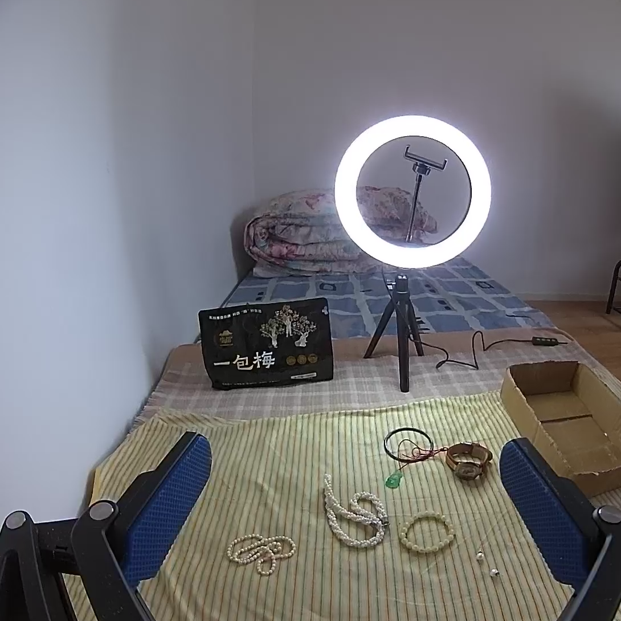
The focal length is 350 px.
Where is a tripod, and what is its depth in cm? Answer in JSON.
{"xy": [403, 311], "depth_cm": 62.4}
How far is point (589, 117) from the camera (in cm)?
144.2
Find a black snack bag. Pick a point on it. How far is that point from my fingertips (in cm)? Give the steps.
Where the fingertips would meet: at (351, 429), depth: about 13.1 cm
Black snack bag: at (269, 342), depth: about 60.9 cm
Ahead = object depth - fingertip depth = 60.9 - 13.1 = 47.8 cm
Right of the fingertips: about -14.6 cm
Down from the fingertips: about -2.7 cm
Distance = sqrt(ahead^2 + right^2 + down^2) = sqrt(47.8^2 + (-14.6)^2 + (-2.7)^2) = 50.1 cm
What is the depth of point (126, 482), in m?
0.383
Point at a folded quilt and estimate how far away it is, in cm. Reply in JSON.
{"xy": [306, 231], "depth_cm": 126.1}
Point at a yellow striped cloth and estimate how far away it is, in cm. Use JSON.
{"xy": [294, 617], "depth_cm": 25.6}
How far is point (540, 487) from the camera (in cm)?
8.0
